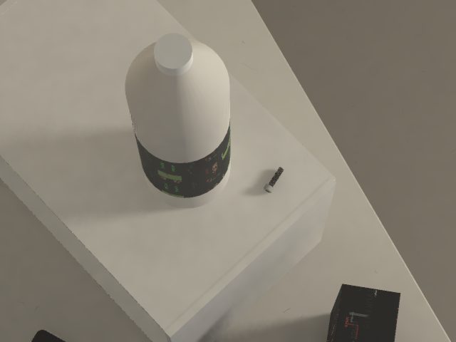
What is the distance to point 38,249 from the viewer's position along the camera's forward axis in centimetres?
153.7

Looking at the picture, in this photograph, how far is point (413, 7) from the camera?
8.274 feet

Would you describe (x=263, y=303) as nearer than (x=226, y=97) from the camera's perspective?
No

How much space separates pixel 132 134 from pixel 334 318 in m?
0.30

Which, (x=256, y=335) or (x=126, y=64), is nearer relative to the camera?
(x=126, y=64)

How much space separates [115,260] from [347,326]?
0.25 metres

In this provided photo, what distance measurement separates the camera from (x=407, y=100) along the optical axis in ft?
8.09

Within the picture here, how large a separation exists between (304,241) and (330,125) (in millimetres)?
1033

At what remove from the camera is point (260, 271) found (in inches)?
53.87

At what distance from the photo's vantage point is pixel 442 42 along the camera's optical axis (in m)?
2.50

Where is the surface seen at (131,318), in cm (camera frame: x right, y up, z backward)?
(-11.2, -17.2, -150.5)

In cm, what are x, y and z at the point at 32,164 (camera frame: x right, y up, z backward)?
(-19.8, 0.6, -130.8)

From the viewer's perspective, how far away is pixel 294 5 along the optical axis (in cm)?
252.4

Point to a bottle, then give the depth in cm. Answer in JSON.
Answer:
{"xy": [181, 120], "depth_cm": 105.9}

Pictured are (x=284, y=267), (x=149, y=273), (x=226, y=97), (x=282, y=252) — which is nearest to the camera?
(x=226, y=97)

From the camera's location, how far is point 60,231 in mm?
1534

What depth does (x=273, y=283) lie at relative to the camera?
4.946 ft

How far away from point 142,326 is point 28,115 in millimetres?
314
